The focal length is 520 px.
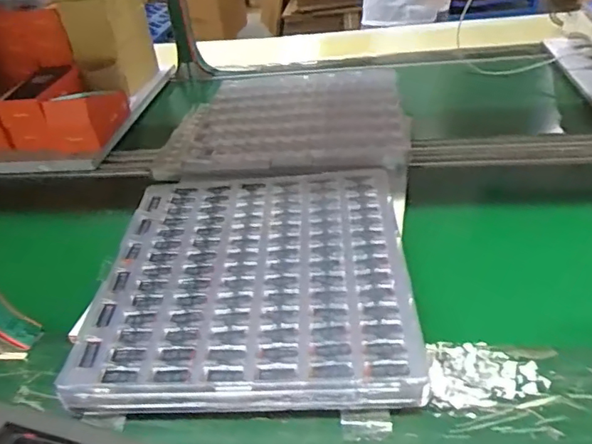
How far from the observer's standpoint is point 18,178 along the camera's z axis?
3.959ft

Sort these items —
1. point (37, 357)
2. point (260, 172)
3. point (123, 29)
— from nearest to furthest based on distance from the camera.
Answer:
point (37, 357)
point (260, 172)
point (123, 29)

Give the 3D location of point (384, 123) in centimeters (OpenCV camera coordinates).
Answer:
(16.2, -18.0, 96.4)

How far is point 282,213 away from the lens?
2.578ft

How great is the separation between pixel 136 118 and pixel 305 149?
0.549m

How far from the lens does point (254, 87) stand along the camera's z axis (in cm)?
122.4

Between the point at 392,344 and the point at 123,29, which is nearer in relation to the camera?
the point at 392,344

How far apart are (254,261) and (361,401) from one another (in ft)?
0.791

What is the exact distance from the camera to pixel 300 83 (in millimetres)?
1196

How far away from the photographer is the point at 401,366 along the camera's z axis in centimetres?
53.8

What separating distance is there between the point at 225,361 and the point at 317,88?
762 mm

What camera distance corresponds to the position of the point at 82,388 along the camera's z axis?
0.549 metres

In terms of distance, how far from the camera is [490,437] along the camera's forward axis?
0.522 m

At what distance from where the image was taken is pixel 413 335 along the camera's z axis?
1.863 feet

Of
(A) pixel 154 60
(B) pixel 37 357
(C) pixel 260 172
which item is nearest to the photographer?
(B) pixel 37 357

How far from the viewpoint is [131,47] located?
127.5 cm

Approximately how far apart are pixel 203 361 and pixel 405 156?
0.509m

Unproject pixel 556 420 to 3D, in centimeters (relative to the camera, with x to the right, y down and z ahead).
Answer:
(25.8, 19.7, 53.0)

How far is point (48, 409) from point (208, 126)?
59.9 cm

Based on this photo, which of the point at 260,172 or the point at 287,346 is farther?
the point at 260,172

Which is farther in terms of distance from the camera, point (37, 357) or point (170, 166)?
point (170, 166)

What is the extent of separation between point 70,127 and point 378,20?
157.5 cm

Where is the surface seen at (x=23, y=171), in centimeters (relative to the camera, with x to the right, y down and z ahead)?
(-63.2, -11.6, 118.7)
